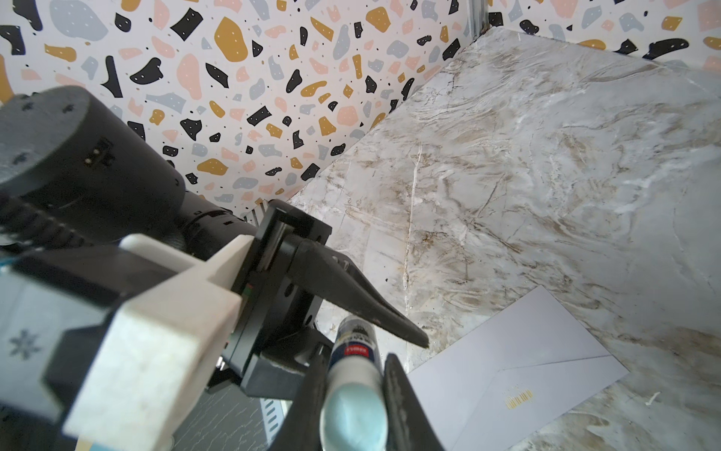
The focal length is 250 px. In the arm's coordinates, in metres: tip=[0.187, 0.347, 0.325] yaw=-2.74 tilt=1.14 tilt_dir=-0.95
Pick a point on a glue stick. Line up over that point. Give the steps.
Glue stick: at (354, 417)
Where the gripper would land: (352, 367)
Offset right in the image ≈ 0.007 m
Offset up in the image ≈ -0.014 m
Image right, in the arm's axes = (cos(yaw), sin(yaw)) = (cos(-2.74), sin(-2.74)) = (-0.920, -0.391)
Image up, in the arm's axes = (-sin(yaw), cos(yaw)) = (0.391, -0.920)
Move = offset right × image right + offset up × image up = 0.007 × (-0.920, -0.391) + (-0.014) × (0.391, -0.920) = (-0.012, 0.010) m
Goal = tip + move = (0.187, 0.347) + (-0.012, 0.010) = (0.175, 0.357) m
Length of the move = √((-0.012)² + 0.010²) = 0.016 m
Lined up before the move (within 0.02 m)? 0.016 < 0.02, so yes
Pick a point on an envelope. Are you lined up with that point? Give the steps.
Envelope: at (529, 365)
Where the gripper would land: (352, 367)
Offset right in the image ≈ 0.092 m
Offset up in the image ≈ 0.034 m
Image right, in the arm's axes = (cos(yaw), sin(yaw)) = (cos(-2.74), sin(-2.74)) = (-0.920, -0.391)
Image up, in the arm's axes = (-sin(yaw), cos(yaw)) = (0.391, -0.920)
Move = offset right × image right + offset up × image up = 0.092 × (-0.920, -0.391) + 0.034 × (0.391, -0.920) = (-0.071, -0.067) m
Goal = tip + move = (0.187, 0.347) + (-0.071, -0.067) = (0.116, 0.280) m
Length of the move = √((-0.071)² + (-0.067)²) = 0.098 m
Lined up (within 0.02 m)? 0.098 ≥ 0.02, so no
